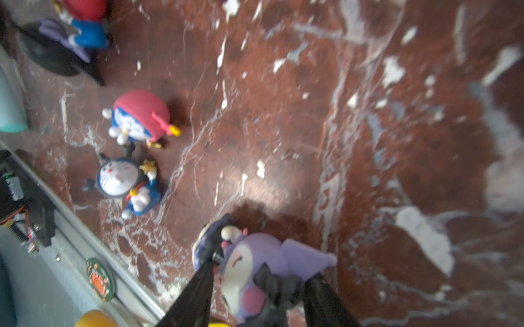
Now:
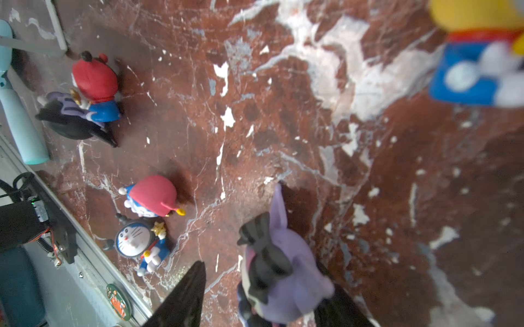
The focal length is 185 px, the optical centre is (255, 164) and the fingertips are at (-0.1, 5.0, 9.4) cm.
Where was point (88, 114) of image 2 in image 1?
[71, 36]
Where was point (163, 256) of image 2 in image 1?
[153, 197]
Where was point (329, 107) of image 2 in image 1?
out of view
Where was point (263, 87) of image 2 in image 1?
out of view
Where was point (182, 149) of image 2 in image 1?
[177, 62]
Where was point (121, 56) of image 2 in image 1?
out of view
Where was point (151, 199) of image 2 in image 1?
[141, 107]
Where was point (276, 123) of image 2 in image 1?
out of view
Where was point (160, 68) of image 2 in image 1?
out of view
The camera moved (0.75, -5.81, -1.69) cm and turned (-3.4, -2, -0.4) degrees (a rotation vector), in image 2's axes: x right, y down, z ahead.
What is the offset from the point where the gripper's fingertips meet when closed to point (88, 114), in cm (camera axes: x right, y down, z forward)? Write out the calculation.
In image 1: (71, 36)
Lens distortion: small
With the camera's turn undone = (71, 36) rotated by (3.4, 2, 0.4) degrees = (77, 23)
Disparity in y = 23 - 114 = -91 px
Pixels from centre = 23 - 164 = -141 px
Depth = (focal length · move down - pixels from centre · move ahead) / disparity = (185 · (-5.81) - (-141) · (-1.69)) / (-91) = (-1074.85 - 238.29) / (-91) = -1313.14 / (-91) = 14.4 cm
Right of the camera ≈ -13.0 cm
Down from the camera ≈ -3.7 cm
From the fingertips = (right, down, depth) - fingertips = (-13.0, -3.7, 14.4) - (-0.1, 5.0, 9.4) = (-12.9, -8.7, 5.0) cm
Would the fingertips close on that exact spot? no
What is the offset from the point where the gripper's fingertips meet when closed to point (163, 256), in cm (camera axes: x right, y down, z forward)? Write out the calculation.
In image 1: (153, 197)
Lens distortion: small
With the camera's turn undone = (153, 197) rotated by (3.4, 2, 0.4) degrees = (162, 185)
Disparity in y = 185 - 256 = -71 px
Pixels from centre = 185 - 164 = 21 px
Depth = (focal length · move down - pixels from centre · move ahead) / disparity = (185 · (-5.81) - 21 · (-1.69)) / (-71) = (-1074.85 - (-35.49)) / (-71) = -1039.36 / (-71) = 14.6 cm
Right of the camera ≈ -7.2 cm
Down from the camera ≈ 6.7 cm
From the fingertips = (right, down, depth) - fingertips = (-7.2, 6.7, 14.6) - (-0.1, 5.0, 9.4) = (-7.1, 1.7, 5.2) cm
Would the fingertips close on that exact spot? no
